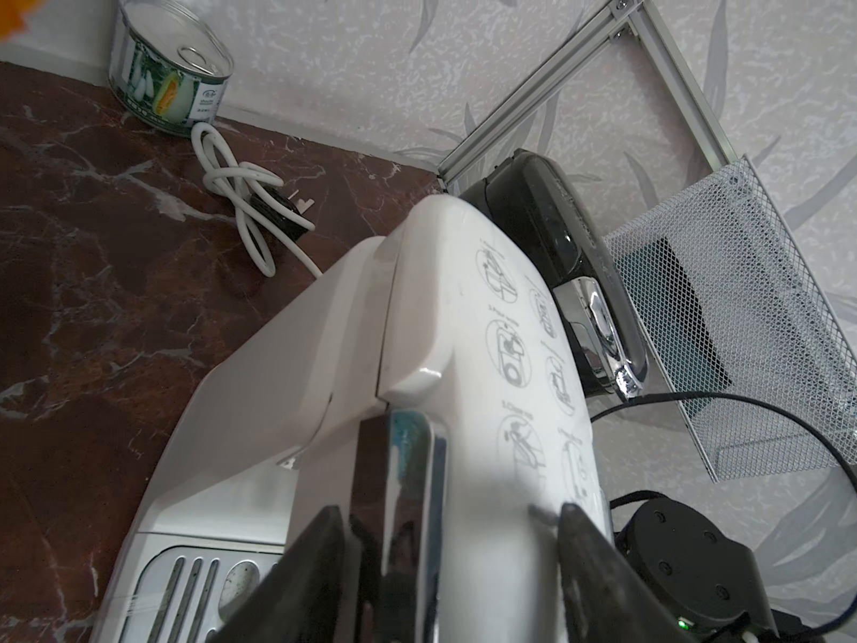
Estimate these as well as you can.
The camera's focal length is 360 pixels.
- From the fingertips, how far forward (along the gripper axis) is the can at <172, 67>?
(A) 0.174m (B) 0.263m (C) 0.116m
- B
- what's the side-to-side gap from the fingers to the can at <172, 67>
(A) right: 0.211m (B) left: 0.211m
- B
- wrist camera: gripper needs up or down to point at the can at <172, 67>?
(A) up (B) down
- A
